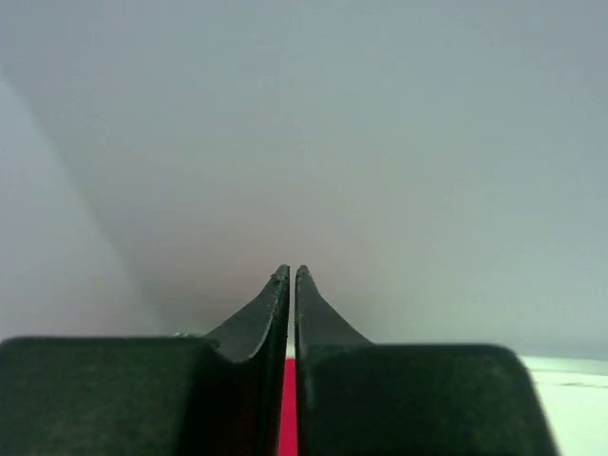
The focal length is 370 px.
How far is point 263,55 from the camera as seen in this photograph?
238 mm

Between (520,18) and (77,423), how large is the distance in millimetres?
263

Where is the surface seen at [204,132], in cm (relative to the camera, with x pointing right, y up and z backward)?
(-8.1, 7.6, -28.4)

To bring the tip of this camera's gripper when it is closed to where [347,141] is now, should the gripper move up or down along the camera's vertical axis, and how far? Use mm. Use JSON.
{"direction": "up", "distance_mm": 91}

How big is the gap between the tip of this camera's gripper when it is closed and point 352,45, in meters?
0.163

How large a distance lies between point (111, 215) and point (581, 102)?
397mm

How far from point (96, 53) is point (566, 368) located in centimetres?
62.0

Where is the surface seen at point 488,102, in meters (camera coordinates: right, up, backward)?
(0.117, 0.085, -0.241)

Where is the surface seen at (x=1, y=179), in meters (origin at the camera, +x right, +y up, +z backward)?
(-0.234, 0.039, -0.278)

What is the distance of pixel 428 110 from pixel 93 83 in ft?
0.789

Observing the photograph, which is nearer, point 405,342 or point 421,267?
point 421,267

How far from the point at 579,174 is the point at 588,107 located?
58 mm

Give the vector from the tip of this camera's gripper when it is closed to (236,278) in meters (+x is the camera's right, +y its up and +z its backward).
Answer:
(-0.075, -0.029, -0.267)

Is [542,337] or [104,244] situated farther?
[542,337]

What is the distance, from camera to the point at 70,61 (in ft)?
0.847

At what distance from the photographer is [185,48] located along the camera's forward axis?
0.790ft

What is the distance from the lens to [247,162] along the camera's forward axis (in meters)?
0.300

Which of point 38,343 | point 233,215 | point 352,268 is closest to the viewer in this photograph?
point 38,343

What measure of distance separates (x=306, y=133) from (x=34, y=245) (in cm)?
24.9

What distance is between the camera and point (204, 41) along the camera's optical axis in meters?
0.236

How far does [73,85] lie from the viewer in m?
0.270

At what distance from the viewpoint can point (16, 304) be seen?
0.986ft

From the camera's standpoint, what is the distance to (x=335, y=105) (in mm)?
257

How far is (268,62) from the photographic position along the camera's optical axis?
241 mm

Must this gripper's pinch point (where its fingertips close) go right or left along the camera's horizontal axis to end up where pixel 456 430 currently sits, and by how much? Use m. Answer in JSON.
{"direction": "right", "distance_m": 0.020}

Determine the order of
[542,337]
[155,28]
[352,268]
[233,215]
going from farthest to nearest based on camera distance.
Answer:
[542,337]
[352,268]
[233,215]
[155,28]

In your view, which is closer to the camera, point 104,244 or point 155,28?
point 155,28
